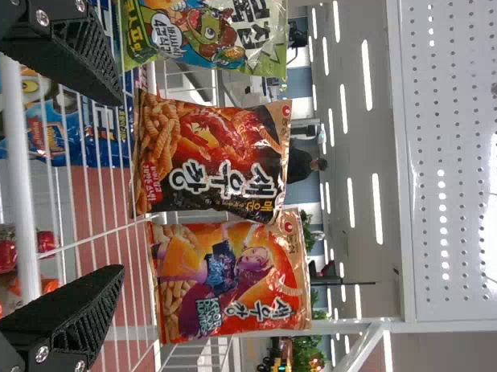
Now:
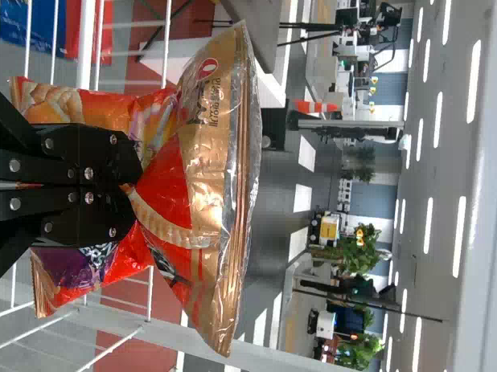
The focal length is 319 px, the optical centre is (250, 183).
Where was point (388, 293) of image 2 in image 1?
[328, 271]
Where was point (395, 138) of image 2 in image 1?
[314, 134]
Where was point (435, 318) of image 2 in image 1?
[369, 282]
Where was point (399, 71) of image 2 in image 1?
[304, 68]
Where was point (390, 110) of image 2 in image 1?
[302, 103]
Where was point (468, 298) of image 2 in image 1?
[405, 269]
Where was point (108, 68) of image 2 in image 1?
hidden
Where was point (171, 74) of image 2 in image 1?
hidden
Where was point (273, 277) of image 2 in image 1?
hidden
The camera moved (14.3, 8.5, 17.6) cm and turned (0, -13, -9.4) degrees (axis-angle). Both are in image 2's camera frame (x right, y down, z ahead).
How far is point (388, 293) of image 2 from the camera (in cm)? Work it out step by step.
In image 1: (328, 271)
Lens distortion: small
With the camera's turn undone = (328, 271) rotated by (0, 13, 9.4) degrees = (393, 297)
Parallax in x = 393 − 388 = 5 px, too small to triangulate
Estimated depth ≈ 516.6 cm
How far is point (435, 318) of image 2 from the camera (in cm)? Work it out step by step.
In image 1: (369, 282)
Lens distortion: small
With the camera's turn undone = (369, 282) rotated by (0, 13, 9.4) degrees = (439, 320)
Parallax in x = 439 − 435 = 4 px, too small to triangulate
Estimated depth ≈ 492.6 cm
